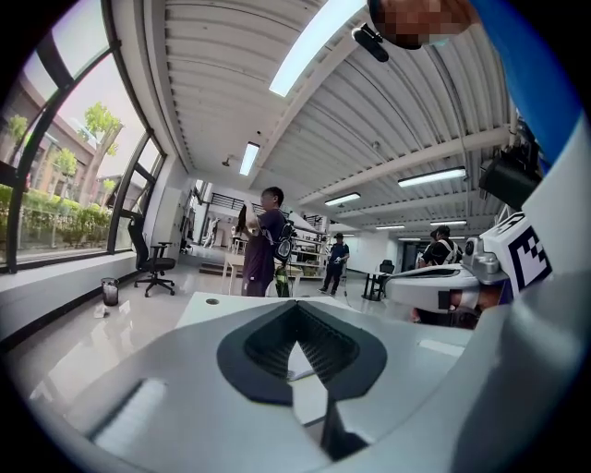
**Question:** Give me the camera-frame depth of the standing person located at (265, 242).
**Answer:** 114 cm

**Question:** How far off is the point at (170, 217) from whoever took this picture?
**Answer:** 236 cm

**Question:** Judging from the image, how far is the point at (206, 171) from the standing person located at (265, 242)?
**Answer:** 398 cm

